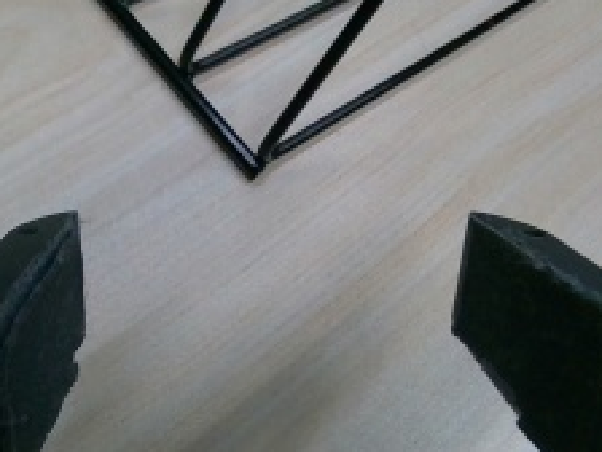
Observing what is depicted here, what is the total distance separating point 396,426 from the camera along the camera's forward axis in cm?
13.0

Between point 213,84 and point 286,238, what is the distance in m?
0.05

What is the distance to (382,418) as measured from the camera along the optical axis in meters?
0.13

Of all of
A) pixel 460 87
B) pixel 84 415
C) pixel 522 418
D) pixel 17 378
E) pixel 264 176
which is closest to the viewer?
pixel 17 378

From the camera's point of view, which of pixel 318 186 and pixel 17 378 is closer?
pixel 17 378

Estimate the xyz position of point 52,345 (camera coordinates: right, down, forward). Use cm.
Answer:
(-3.5, 1.7, 7.9)

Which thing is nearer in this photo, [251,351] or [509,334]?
[509,334]

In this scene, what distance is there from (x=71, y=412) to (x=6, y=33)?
102 millimetres

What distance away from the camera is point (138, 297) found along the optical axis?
0.418 feet

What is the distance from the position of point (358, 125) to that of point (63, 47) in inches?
3.30

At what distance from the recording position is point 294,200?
149 millimetres

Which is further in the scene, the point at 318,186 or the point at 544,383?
the point at 318,186

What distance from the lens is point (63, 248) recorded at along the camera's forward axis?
0.08m

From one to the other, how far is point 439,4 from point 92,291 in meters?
0.14

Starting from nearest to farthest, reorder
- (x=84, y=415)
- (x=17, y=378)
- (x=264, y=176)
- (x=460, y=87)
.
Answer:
(x=17, y=378) → (x=84, y=415) → (x=264, y=176) → (x=460, y=87)

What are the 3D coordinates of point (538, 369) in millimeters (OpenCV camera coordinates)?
(32, 20, 85)

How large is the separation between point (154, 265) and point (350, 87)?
0.257 feet

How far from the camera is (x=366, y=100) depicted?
0.17 metres

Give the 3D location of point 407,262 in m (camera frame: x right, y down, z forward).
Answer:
(0.026, 0.009, 0.149)

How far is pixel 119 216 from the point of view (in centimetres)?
13.4

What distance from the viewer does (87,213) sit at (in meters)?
0.13

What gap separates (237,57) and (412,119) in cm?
5.3

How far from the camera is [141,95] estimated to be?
0.15 meters
